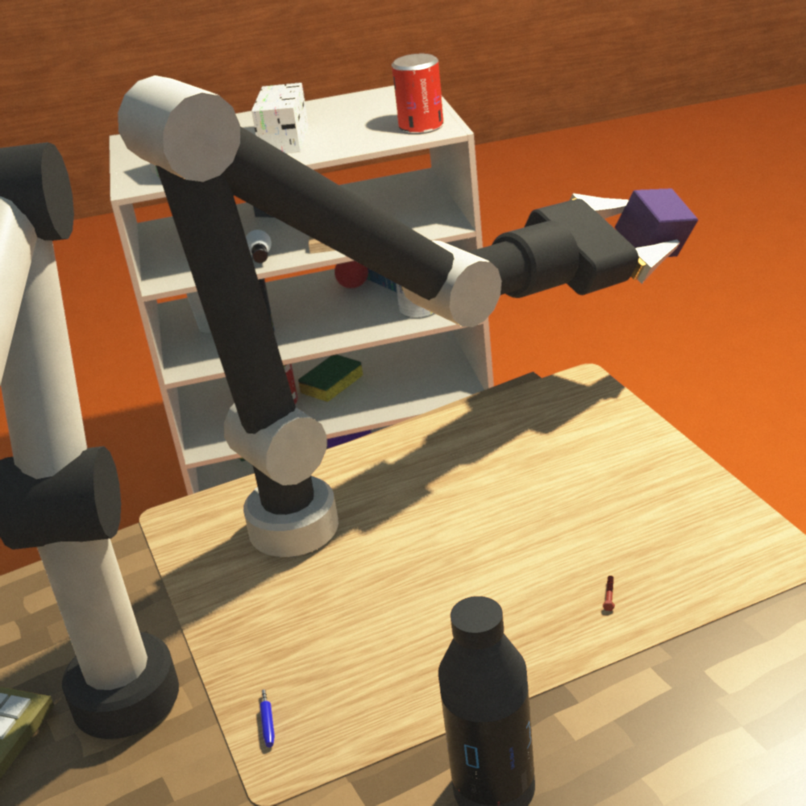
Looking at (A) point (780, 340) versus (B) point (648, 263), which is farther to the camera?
(A) point (780, 340)

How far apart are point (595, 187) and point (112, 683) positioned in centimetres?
316.7

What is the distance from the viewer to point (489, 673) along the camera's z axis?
26.08 inches

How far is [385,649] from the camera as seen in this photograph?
854mm

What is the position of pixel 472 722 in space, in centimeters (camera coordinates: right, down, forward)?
(4.0, 18.5, 67.5)

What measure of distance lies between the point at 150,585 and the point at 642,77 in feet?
11.94

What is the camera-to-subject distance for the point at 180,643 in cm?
88.4

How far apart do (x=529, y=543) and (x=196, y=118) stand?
42.1 cm

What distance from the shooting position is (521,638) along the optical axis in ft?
2.78

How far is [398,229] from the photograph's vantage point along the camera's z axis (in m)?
0.91

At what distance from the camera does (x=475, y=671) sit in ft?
2.17

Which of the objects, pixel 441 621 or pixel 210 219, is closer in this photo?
pixel 210 219

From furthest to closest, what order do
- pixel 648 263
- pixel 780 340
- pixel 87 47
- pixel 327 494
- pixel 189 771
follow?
pixel 87 47
pixel 780 340
pixel 648 263
pixel 327 494
pixel 189 771

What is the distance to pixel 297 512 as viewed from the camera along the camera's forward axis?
946 mm

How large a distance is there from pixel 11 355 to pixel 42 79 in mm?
3317

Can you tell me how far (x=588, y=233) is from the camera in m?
1.06

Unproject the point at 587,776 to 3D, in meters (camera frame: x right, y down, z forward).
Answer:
(0.118, 0.237, 0.741)
